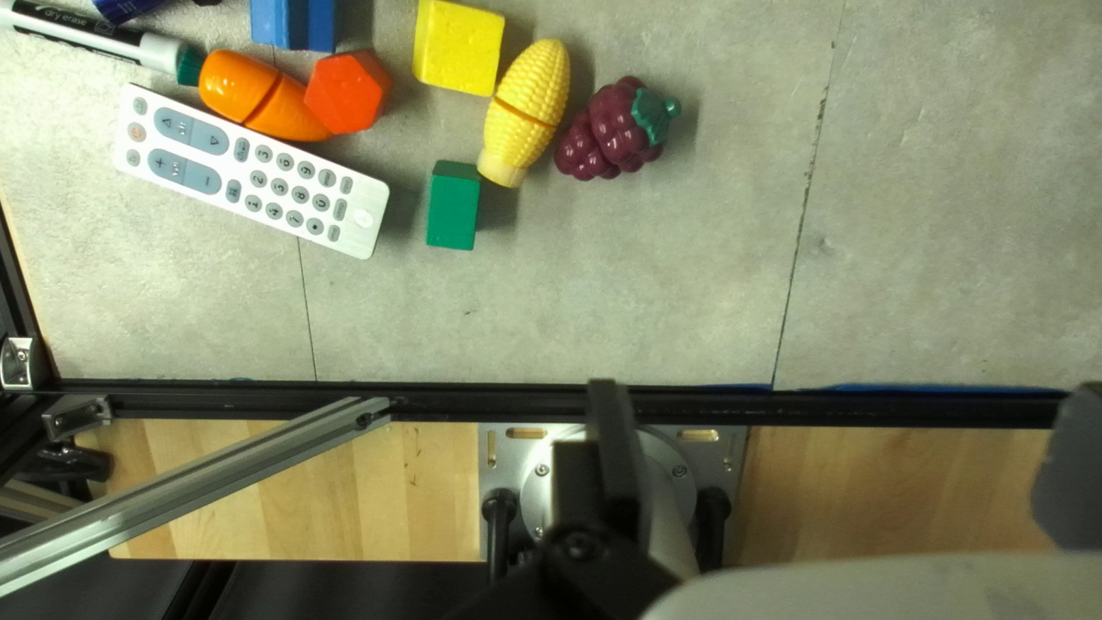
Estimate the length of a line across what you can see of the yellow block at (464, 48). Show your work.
True span ≈ 4.3 cm
Endpoints: (415, 41), (499, 53)
Span in the image = √((499 − 415)² + (53 − 41)²) = 85 px
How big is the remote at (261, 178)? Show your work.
True span ≈ 14.9 cm
Endpoints: (118, 124), (380, 224)
Span in the image = √((380 − 118)² + (224 − 124)²) = 280 px
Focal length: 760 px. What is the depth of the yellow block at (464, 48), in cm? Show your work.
Depth = focal length × true span / span in the image = 760 × 4.3 / 85 = 38.4 cm
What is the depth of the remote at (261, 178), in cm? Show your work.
Depth = focal length × true span / span in the image = 760 × 14.9 / 280 = 40.4 cm
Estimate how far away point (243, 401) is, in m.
0.503
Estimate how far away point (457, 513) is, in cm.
56.6
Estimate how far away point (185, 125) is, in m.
0.410
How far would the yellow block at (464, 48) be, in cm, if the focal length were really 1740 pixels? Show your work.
Depth = focal length × true span / span in the image = 1740 × 4.3 / 85 = 88.0 cm
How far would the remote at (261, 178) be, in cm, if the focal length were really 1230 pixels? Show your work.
Depth = focal length × true span / span in the image = 1230 × 14.9 / 280 = 65.5 cm
